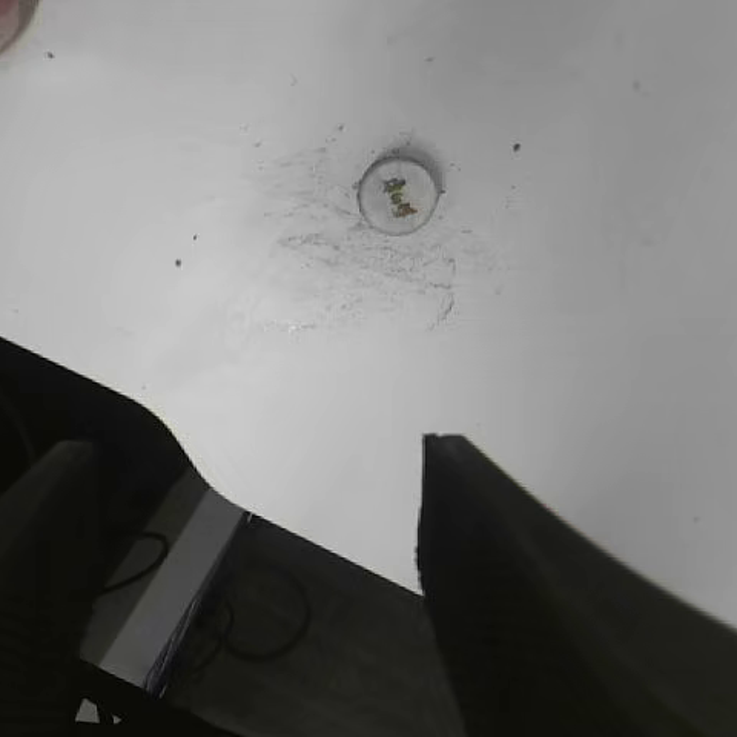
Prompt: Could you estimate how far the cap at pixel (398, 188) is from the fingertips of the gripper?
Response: 187 millimeters from the fingertips.

